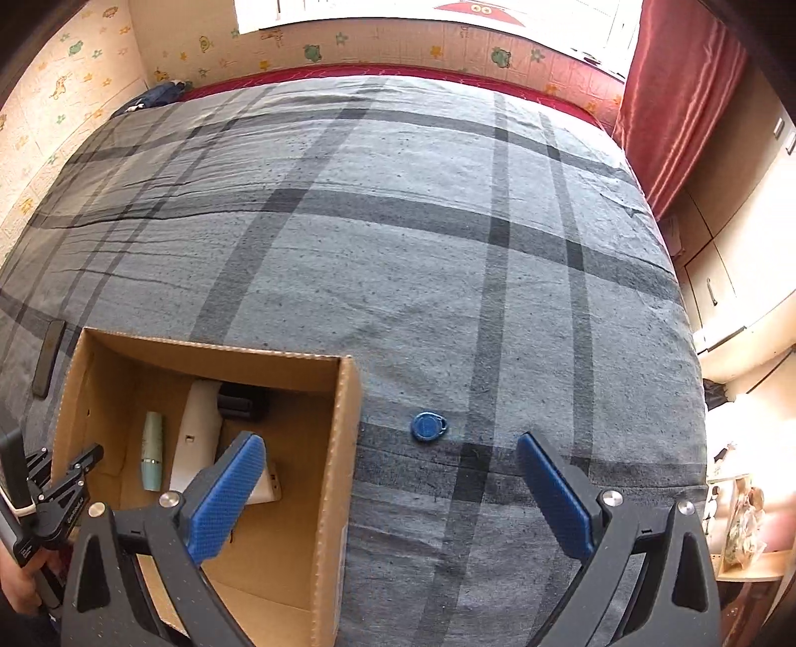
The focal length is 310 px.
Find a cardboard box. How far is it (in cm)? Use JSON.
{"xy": [277, 578], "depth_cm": 20.9}
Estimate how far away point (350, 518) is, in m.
0.240
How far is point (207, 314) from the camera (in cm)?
32.2
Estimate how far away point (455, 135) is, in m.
0.474
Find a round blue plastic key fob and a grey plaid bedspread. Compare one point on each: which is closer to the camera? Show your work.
Round blue plastic key fob: at (427, 425), depth ≈ 27.2 cm
Grey plaid bedspread: at (471, 241), depth ≈ 36.6 cm
Compare the depths: 27.2 < 36.6
Answer: round blue plastic key fob
